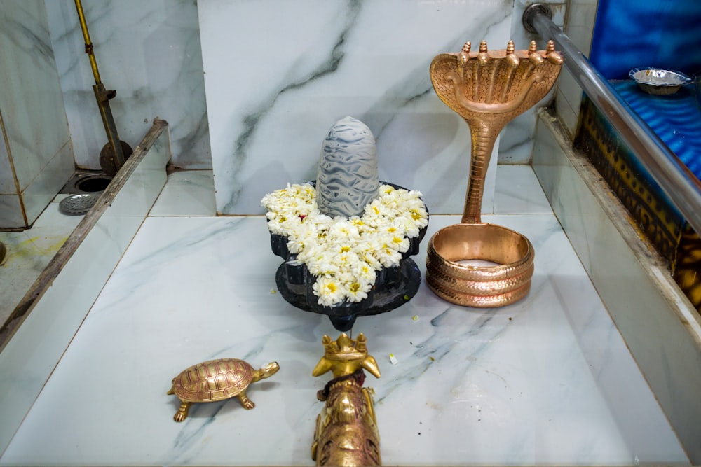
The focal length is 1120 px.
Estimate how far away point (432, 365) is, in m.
1.715
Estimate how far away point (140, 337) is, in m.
1.772
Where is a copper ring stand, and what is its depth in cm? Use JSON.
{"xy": [485, 118], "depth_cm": 188.6}
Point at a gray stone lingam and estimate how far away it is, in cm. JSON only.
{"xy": [346, 202], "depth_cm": 178.8}
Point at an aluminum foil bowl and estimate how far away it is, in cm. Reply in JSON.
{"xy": [659, 80], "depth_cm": 199.9}
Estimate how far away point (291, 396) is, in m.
1.657
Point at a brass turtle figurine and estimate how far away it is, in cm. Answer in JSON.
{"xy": [216, 382], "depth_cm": 161.4}
